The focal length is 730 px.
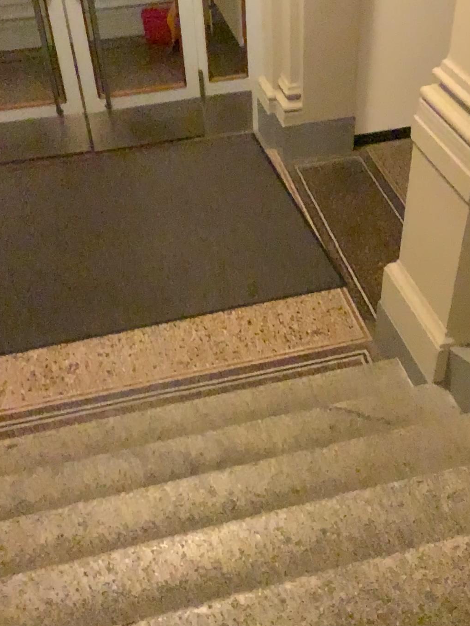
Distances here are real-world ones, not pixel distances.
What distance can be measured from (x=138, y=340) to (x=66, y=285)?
674mm

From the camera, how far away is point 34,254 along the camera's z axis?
453 centimetres

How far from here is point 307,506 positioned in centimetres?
245

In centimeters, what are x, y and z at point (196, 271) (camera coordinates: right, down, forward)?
(-22, -24, 433)

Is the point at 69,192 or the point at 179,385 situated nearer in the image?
the point at 179,385

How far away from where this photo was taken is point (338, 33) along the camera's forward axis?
16.1 feet

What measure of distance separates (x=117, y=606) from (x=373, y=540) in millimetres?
790

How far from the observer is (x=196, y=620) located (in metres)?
1.94

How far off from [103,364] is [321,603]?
2.11m

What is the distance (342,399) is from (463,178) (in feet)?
3.55

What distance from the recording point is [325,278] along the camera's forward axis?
423 cm

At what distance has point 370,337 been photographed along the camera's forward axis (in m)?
3.79

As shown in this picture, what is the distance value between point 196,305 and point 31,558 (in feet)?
6.35

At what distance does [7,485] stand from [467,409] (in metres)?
1.86

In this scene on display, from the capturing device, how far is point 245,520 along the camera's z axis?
7.99ft

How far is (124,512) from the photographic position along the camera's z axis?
261cm

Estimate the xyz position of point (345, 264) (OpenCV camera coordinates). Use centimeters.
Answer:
(65, -29, 431)

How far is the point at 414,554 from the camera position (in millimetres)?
2060

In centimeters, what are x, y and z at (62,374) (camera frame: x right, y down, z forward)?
(-87, 32, 377)
